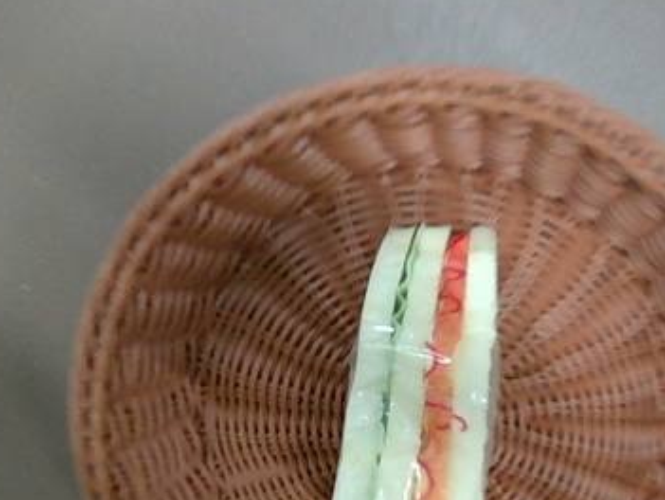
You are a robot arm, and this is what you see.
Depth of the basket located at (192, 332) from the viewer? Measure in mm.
338 mm
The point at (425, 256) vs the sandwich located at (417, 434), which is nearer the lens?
The sandwich located at (417, 434)
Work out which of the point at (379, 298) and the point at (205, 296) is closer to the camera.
The point at (379, 298)
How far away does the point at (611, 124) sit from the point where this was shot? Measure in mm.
263 mm
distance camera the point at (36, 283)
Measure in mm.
361 mm
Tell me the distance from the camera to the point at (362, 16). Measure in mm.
324 mm
